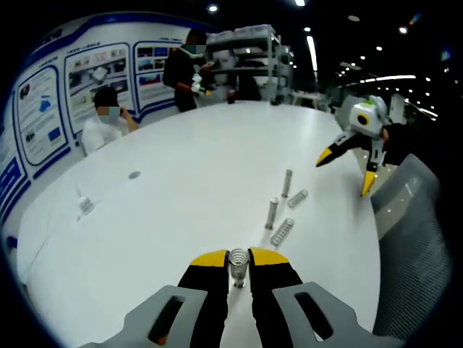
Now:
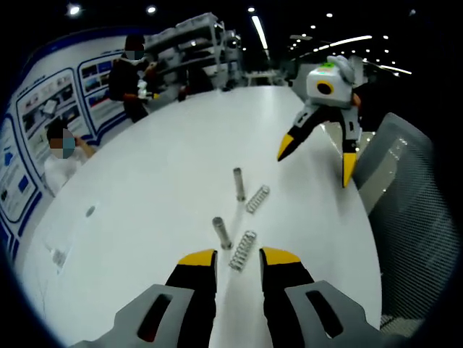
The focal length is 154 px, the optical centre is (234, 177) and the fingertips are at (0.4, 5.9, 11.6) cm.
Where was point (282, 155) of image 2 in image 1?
[320, 163]
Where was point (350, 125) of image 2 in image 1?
[376, 152]
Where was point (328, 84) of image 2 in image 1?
[366, 117]
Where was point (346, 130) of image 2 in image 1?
[371, 155]
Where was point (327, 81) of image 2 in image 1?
[365, 115]
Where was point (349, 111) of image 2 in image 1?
[377, 141]
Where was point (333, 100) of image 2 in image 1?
[367, 130]
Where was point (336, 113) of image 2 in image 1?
[367, 142]
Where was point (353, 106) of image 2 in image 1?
[381, 138]
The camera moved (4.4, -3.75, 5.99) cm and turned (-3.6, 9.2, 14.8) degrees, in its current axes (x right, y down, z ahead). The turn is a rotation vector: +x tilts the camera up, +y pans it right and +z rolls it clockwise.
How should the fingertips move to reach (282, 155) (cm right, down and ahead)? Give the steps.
Same point in image 1: (320, 163)
Lens distortion: too large to triangulate
Estimated depth ≈ 24.7 cm
Right of the camera ≈ 8.0 cm
Down from the camera ≈ -3.7 cm
From the fingertips = (right, down, depth) − fingertips = (8.0, -3.7, 24.7) − (0.4, 5.9, 11.6) = (7.6, -9.6, 13.1) cm
Would closing now pinch that exact spot? no
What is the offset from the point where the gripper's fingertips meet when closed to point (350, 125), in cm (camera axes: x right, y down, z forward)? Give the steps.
Same point in image 1: (376, 152)
Lens distortion: too large to triangulate
Estimated depth ≈ 16.8 cm
Right of the camera ≈ 17.0 cm
Down from the camera ≈ -7.7 cm
From the fingertips = (right, down, depth) − fingertips = (17.0, -7.7, 16.8) − (0.4, 5.9, 11.6) = (16.6, -13.6, 5.2) cm
Would closing now pinch that exact spot? no
